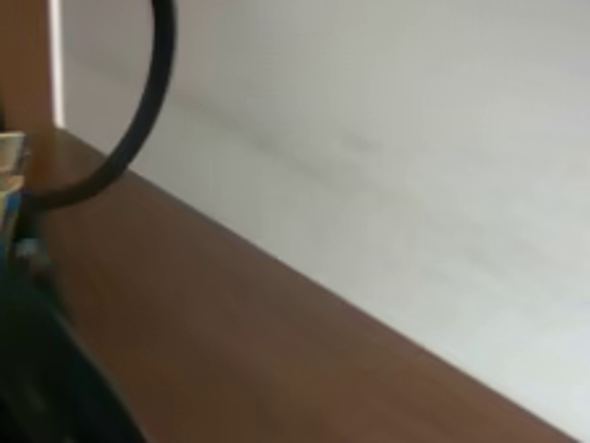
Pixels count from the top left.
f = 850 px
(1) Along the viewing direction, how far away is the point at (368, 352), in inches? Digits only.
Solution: 31.9
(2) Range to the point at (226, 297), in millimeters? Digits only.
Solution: 866
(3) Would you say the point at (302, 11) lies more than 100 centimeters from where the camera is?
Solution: no
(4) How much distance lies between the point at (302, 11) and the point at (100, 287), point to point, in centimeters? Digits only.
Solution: 33.8
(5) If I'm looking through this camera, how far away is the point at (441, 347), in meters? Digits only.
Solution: 0.807
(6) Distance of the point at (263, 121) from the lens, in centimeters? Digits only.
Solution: 88.9
